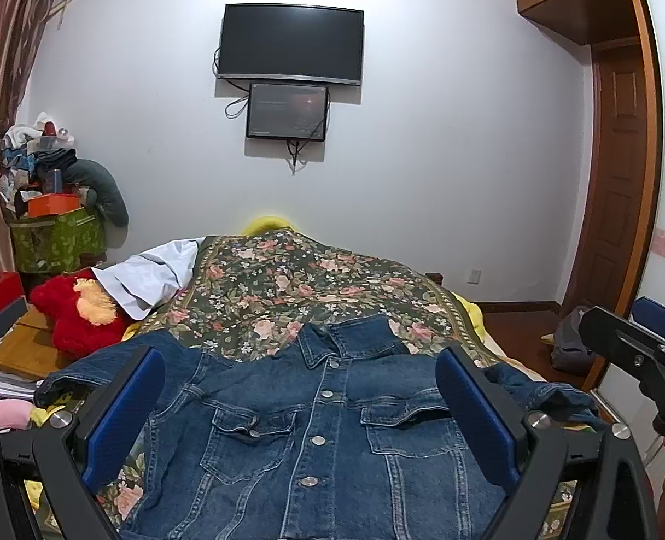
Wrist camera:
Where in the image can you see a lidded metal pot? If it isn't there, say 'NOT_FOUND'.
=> NOT_FOUND
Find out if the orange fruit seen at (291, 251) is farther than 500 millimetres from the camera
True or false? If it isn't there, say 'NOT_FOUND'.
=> NOT_FOUND
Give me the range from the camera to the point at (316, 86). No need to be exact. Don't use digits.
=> One thousand four hundred ninety-seven millimetres
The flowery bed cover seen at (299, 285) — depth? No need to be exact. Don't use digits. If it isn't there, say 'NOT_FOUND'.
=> Nine hundred forty-eight millimetres
